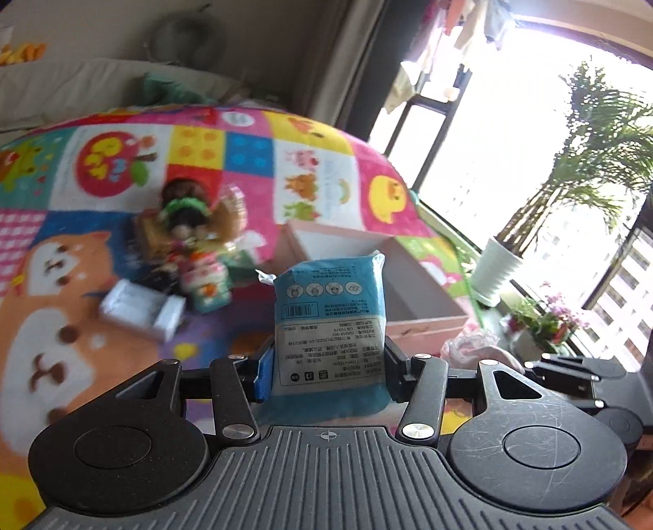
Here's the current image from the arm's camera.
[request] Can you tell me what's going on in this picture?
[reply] A black gripper is at a blue printed packet in front of a colourful cartoon-patterned cover holding a few small items, with potted plants by a bright window.
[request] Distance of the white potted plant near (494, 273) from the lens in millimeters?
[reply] around 1739 millimeters
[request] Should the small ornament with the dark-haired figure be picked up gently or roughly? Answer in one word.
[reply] Gently
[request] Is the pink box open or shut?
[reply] The pink box is open.
